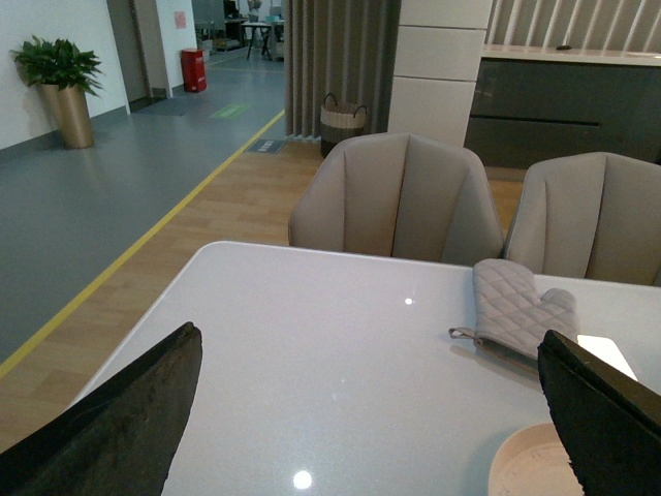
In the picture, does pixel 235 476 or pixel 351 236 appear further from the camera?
pixel 351 236

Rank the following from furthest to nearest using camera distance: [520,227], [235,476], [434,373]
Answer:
[520,227], [434,373], [235,476]

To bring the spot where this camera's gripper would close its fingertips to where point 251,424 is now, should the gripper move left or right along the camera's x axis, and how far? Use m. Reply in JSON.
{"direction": "left", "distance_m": 0.099}

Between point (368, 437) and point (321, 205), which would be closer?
point (368, 437)

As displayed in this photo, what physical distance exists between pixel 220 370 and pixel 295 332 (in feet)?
0.405

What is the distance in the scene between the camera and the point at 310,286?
28.72 inches

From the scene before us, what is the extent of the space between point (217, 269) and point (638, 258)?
85.8cm

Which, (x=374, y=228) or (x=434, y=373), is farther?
(x=374, y=228)

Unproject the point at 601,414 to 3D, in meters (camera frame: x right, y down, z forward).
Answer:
(0.052, 0.031, 0.078)

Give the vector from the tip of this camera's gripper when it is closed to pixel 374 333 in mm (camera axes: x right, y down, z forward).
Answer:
(57, 98, 516)

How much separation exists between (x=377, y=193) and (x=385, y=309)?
0.988 feet

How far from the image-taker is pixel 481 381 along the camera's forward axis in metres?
0.533

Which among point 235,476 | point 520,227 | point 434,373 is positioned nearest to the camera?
point 235,476

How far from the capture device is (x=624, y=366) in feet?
1.851

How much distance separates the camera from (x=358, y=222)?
0.900 metres

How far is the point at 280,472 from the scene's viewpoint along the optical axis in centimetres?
42.2

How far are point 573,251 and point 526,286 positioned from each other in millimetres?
271

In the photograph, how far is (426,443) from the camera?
453mm

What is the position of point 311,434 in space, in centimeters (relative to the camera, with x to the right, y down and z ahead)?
(-2.1, 20.4, 46.2)

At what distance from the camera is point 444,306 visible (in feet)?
2.228

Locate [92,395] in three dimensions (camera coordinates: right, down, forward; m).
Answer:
(-0.042, 0.025, 0.072)

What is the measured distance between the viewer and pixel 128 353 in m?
0.567

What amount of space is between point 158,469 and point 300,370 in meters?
0.481

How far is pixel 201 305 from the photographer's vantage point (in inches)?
26.33

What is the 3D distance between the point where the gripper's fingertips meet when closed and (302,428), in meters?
0.410

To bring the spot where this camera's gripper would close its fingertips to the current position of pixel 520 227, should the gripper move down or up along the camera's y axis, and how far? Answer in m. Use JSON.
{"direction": "up", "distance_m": 0.072}

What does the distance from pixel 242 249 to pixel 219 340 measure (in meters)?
0.280
